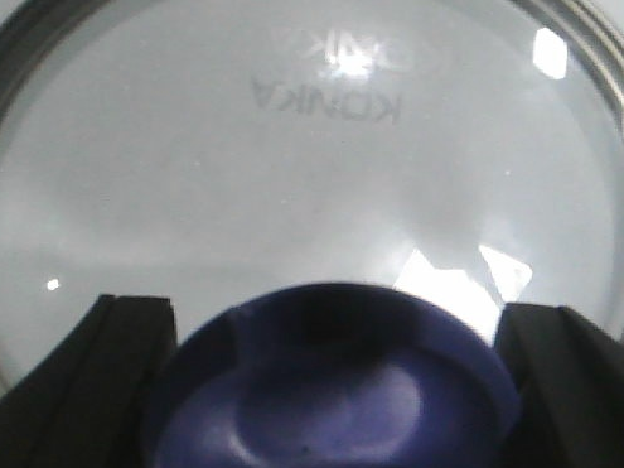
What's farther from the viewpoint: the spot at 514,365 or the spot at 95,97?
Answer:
The spot at 95,97.
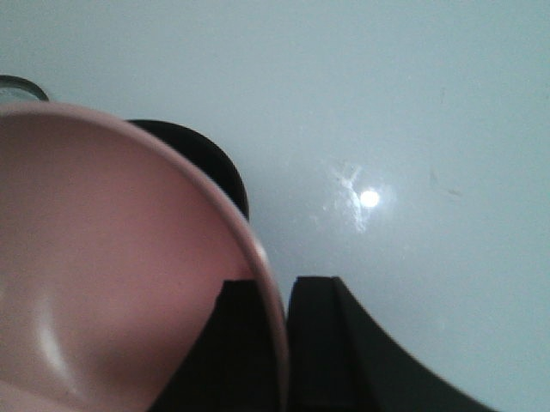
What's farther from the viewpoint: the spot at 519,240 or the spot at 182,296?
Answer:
The spot at 519,240.
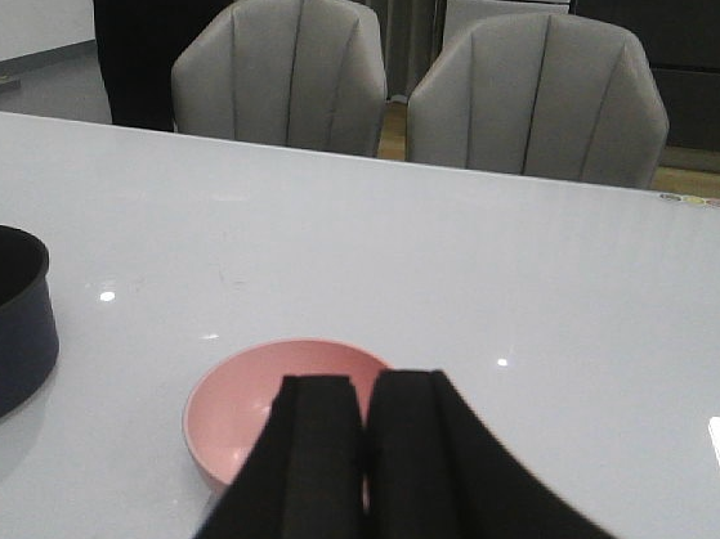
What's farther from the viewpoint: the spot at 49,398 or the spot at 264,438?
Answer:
The spot at 49,398.
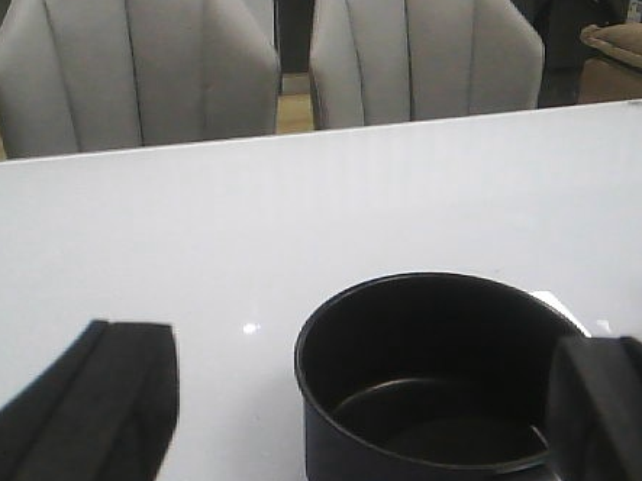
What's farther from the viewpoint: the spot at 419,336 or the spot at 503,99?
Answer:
The spot at 503,99.
